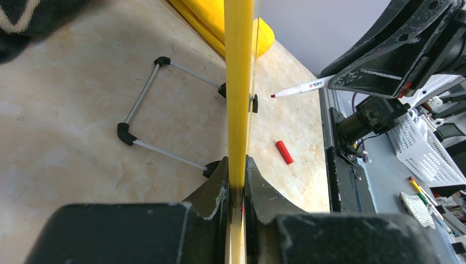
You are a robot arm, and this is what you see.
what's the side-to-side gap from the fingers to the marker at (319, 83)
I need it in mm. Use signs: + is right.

+87

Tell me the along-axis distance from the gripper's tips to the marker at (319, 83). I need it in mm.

120

